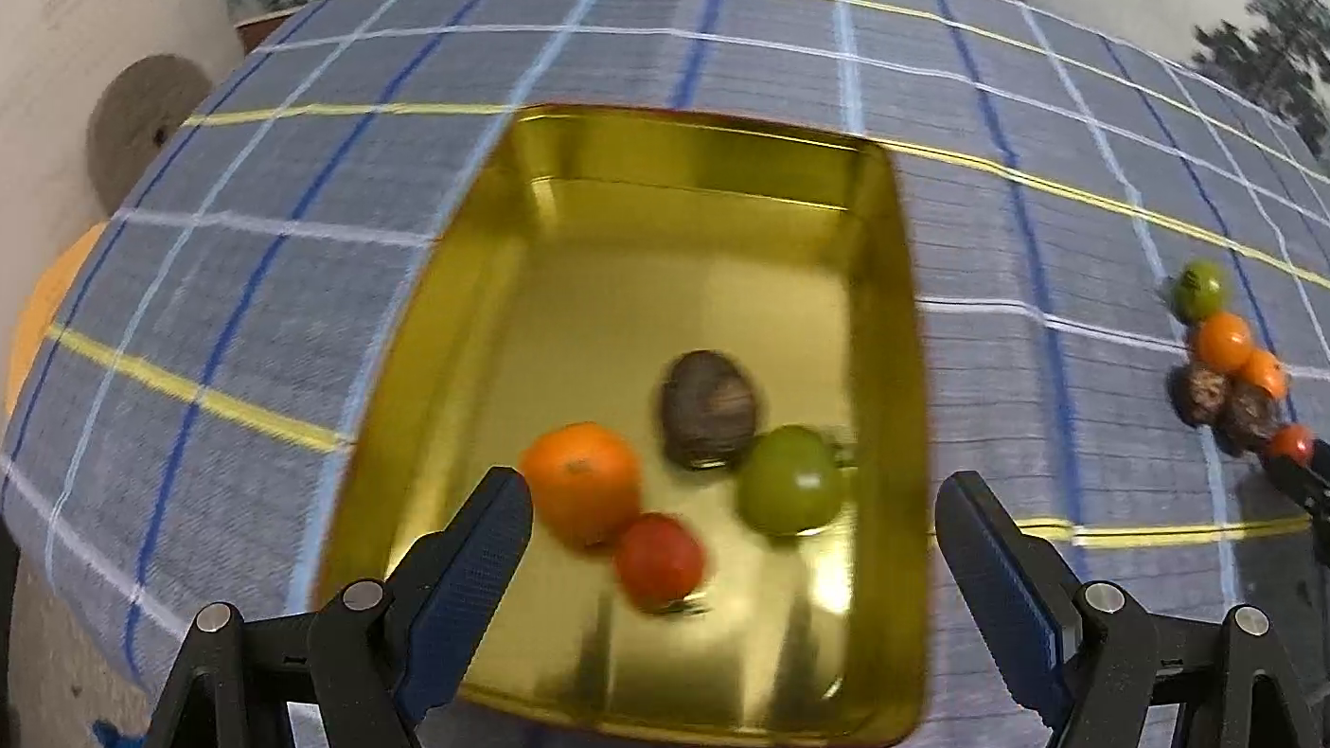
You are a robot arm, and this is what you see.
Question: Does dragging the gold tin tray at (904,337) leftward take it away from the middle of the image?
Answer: No.

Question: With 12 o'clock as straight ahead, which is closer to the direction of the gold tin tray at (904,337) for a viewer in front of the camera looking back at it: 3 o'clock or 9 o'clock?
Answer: 9 o'clock.

